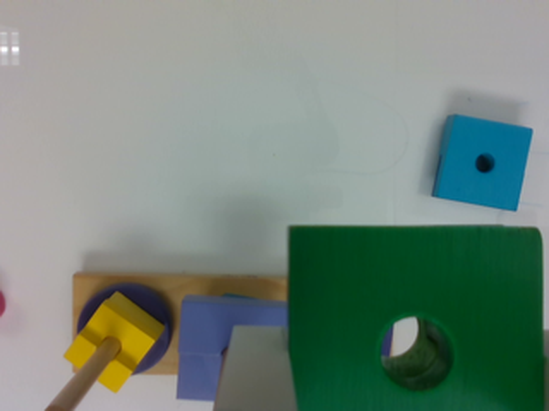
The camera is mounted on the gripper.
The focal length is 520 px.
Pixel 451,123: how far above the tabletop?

1.8 centimeters.

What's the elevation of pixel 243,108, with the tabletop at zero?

0.0 centimeters.

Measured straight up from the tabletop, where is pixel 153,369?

1.9 centimeters.

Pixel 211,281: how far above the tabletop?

1.5 centimeters.

